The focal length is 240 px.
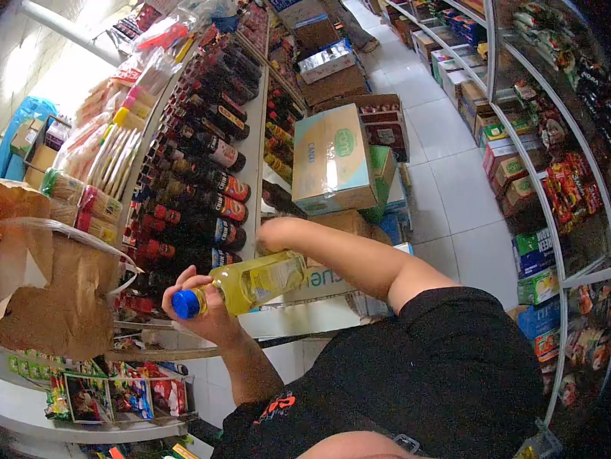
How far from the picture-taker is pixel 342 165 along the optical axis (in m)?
0.69

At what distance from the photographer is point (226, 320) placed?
10.54 inches

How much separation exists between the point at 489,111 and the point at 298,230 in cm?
133.6

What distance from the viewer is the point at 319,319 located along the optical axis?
427 mm

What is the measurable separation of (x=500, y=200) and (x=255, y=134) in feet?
4.21

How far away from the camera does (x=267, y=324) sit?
1.524ft

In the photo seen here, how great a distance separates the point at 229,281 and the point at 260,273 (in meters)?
0.05

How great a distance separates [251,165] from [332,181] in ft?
0.93

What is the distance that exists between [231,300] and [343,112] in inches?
28.49

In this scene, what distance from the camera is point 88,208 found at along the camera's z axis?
9.08 inches

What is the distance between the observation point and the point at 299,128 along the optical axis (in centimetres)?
82.1

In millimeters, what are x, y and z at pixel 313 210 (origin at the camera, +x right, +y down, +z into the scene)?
(27, -61, 756)

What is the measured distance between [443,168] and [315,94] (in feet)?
3.10

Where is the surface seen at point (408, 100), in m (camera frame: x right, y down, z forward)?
(0.840, -0.992, 1.518)

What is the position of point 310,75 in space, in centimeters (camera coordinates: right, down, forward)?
(5.1, -91.2, 118.2)

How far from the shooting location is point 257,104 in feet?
2.84

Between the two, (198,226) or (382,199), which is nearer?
(198,226)

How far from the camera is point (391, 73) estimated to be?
1.70m

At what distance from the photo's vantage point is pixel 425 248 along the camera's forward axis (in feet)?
4.47
